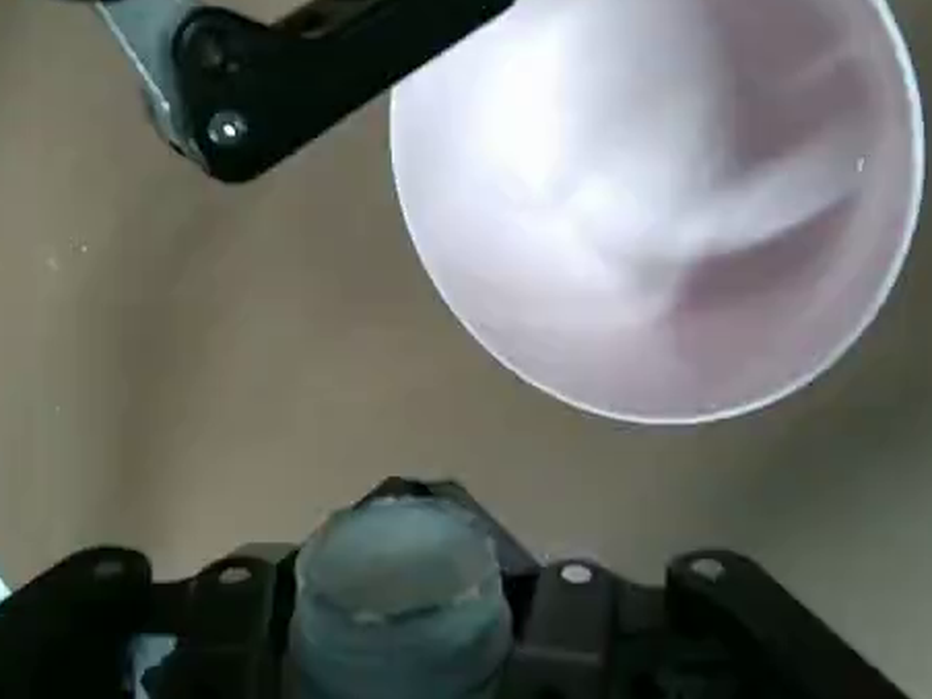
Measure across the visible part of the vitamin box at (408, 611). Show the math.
Real size ≈ 2.6 cm
Opposite edges: (295, 611), (510, 611)
Size in the image = 510 - 295 = 215 px
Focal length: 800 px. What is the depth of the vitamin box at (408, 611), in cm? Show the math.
Depth = focal length · real size / size in the image = 800 · 2.6 / 215 = 9.7 cm
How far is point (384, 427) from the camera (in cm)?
41.2
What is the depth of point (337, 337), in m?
0.420
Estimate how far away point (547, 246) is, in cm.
22.1
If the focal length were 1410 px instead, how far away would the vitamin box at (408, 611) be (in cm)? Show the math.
Depth = focal length · real size / size in the image = 1410 · 2.6 / 215 = 17.1 cm
